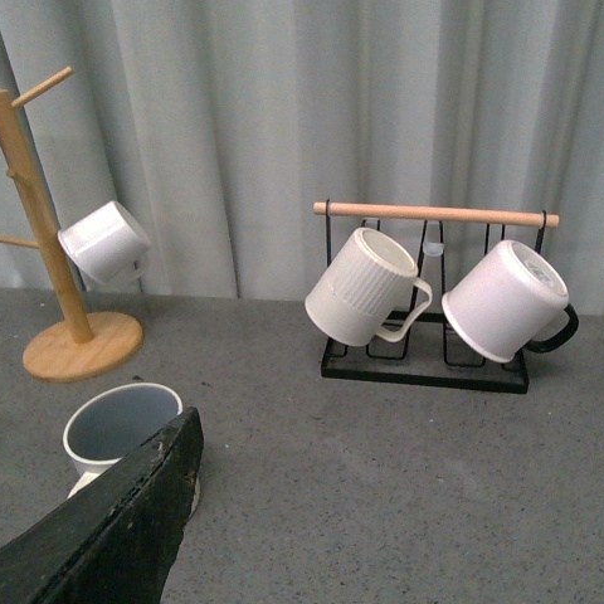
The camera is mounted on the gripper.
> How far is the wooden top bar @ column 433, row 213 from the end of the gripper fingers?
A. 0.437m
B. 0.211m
A.
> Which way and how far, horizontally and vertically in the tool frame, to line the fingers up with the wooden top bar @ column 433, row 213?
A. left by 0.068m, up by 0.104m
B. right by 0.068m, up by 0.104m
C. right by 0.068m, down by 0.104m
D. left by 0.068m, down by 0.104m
C.
